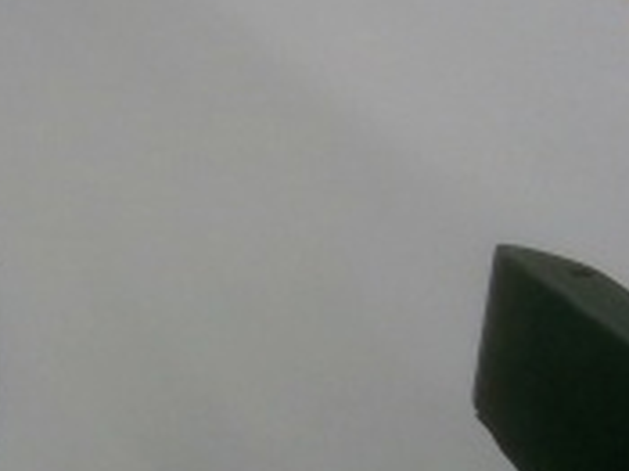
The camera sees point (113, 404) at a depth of 8.4 in.
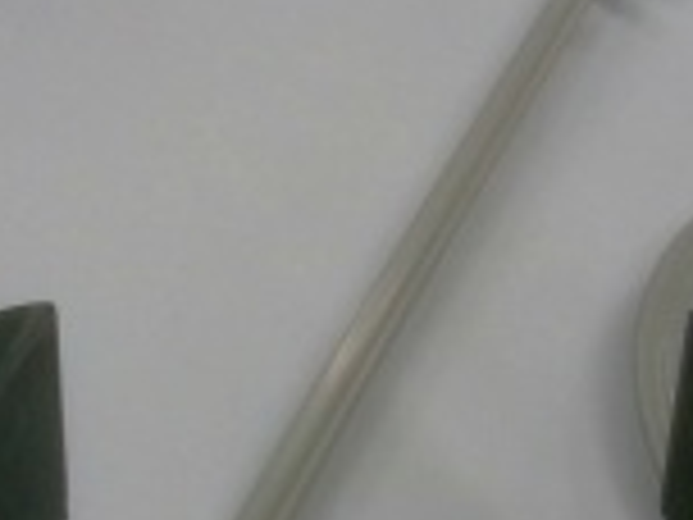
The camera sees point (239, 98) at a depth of 11.5 in.
